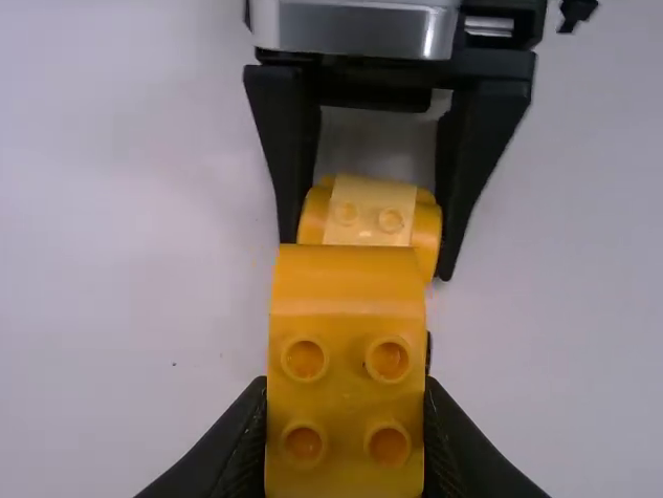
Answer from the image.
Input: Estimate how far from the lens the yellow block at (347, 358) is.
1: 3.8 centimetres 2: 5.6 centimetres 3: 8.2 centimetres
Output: 3
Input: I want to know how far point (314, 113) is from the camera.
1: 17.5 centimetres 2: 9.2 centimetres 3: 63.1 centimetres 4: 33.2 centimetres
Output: 1
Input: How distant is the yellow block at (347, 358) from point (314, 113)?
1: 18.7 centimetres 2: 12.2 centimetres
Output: 2
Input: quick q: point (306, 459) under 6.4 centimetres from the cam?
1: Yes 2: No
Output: 2
